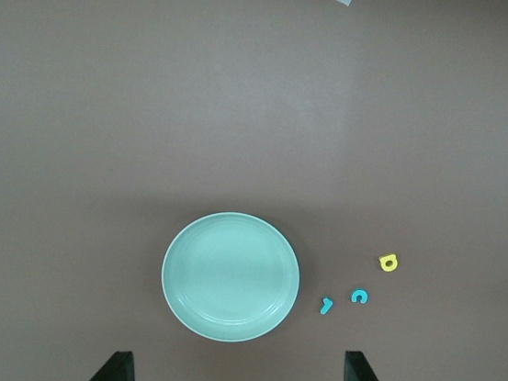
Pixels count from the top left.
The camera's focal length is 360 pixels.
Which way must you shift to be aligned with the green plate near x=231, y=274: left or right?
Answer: left
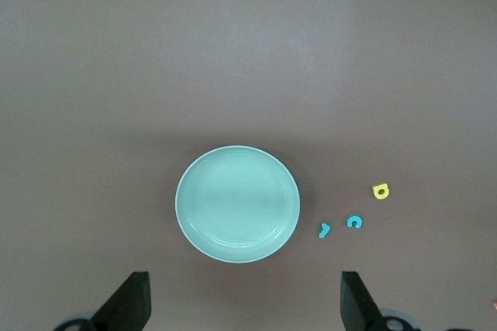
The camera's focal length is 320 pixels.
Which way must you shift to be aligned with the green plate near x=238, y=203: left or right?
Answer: left
